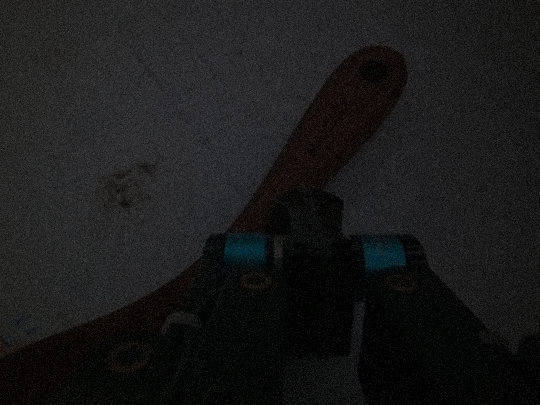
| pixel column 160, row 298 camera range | 0.089 m |
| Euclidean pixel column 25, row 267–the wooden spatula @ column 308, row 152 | 0.089 m |
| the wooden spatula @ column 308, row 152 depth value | 0.104 m |
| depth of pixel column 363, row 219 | 0.117 m |
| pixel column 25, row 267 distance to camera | 0.110 m |
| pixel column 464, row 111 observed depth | 0.137 m |
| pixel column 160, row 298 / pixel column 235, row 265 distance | 0.024 m |
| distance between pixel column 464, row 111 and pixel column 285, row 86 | 0.066 m |
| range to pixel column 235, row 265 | 0.078 m |
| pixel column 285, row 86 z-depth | 0.142 m |
